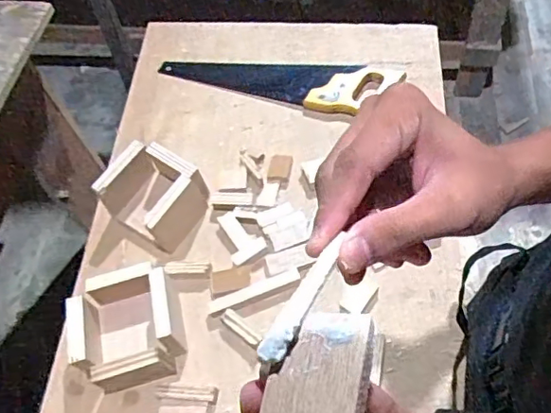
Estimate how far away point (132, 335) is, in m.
0.653
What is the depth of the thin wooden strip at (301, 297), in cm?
23.4
